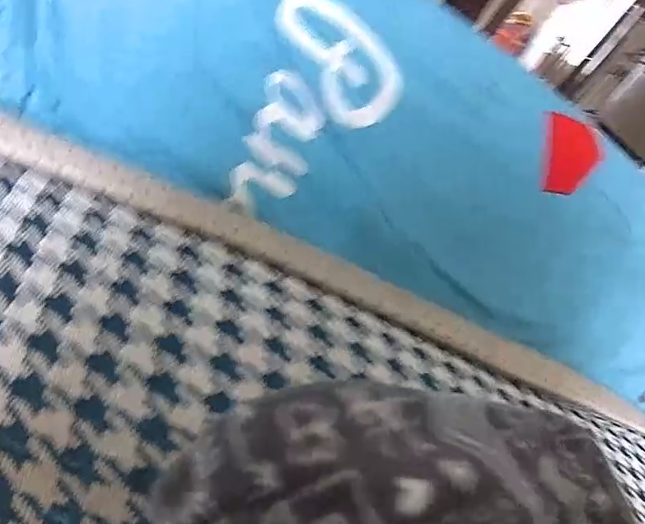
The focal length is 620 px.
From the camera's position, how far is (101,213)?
29.1cm

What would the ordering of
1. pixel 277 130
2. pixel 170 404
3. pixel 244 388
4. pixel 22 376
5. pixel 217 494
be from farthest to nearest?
pixel 277 130, pixel 244 388, pixel 170 404, pixel 22 376, pixel 217 494

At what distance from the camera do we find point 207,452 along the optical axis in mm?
152

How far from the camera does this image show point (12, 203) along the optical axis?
0.857 feet

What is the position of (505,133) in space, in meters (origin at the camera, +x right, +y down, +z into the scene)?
(0.118, -0.087, 0.385)

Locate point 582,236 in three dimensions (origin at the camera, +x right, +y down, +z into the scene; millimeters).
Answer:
(191, -26, 429)

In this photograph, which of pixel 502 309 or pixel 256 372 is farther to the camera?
pixel 502 309

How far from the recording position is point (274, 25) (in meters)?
0.324

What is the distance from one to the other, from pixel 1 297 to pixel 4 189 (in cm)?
7.2

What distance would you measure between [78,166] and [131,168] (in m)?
0.030

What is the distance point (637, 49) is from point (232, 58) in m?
2.905

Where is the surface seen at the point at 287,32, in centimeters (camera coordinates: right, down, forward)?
(-1.7, -12.9, 32.8)

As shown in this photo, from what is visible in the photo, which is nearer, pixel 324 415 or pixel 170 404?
pixel 324 415

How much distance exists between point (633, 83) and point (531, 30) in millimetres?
1877

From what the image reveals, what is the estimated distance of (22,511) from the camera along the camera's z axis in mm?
166

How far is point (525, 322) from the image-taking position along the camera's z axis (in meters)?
0.441

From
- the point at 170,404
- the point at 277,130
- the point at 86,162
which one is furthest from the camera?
the point at 277,130

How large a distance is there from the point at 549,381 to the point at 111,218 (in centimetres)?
32.8

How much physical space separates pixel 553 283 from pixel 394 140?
0.550 ft

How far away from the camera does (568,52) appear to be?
4.028 meters

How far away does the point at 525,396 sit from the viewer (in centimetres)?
40.9

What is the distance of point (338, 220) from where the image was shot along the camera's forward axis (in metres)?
0.378

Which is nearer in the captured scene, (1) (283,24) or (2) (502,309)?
(1) (283,24)
